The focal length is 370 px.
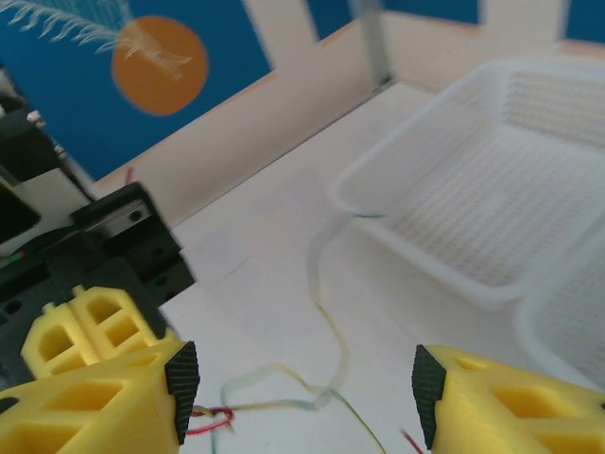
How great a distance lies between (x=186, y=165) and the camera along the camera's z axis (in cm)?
75.4

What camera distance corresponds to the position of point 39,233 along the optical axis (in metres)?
0.16

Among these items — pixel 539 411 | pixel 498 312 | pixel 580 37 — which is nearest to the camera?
pixel 539 411

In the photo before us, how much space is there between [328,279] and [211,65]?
453 mm

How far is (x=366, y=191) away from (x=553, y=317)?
0.26 m

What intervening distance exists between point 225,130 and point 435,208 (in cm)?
44.9

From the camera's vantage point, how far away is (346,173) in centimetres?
49.0

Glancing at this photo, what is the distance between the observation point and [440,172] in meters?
0.56

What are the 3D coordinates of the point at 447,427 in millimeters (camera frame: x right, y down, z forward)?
(30, 40, 74)

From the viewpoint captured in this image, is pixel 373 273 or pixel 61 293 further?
pixel 373 273

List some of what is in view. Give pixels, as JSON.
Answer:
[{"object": "blurred green-yellow cable", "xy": [328, 317]}]

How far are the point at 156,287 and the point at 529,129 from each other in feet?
1.88

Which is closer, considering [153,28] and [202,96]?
[153,28]

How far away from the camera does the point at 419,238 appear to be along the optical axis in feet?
1.65

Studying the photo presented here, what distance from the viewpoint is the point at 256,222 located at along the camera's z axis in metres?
0.65

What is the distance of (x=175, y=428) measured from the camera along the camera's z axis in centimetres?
8.1

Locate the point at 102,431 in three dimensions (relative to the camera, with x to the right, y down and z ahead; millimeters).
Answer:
(-30, 31, 56)

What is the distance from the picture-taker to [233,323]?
0.53 m
